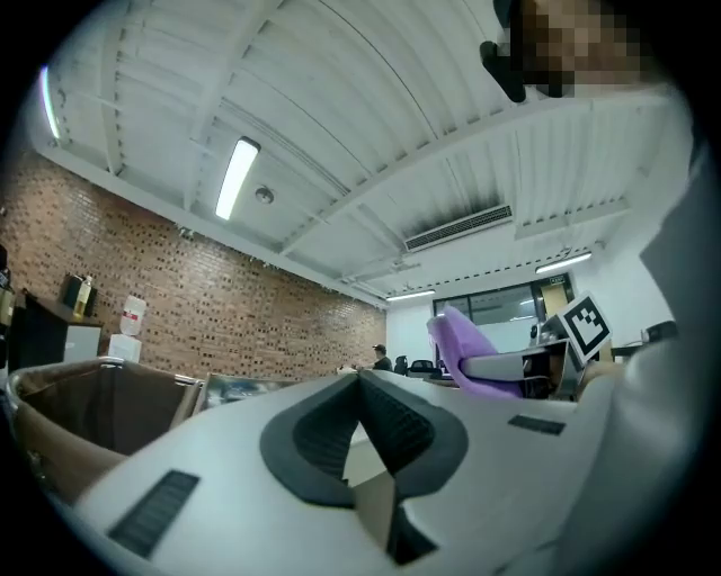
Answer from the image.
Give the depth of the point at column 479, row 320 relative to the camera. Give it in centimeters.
425.3 cm.
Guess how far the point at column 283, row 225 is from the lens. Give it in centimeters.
289.9 cm.
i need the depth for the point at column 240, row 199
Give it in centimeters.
226.4 cm.
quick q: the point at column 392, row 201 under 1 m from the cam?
No.
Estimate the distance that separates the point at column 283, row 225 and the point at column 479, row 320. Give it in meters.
5.399 m.
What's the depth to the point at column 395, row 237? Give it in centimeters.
308.1 cm.
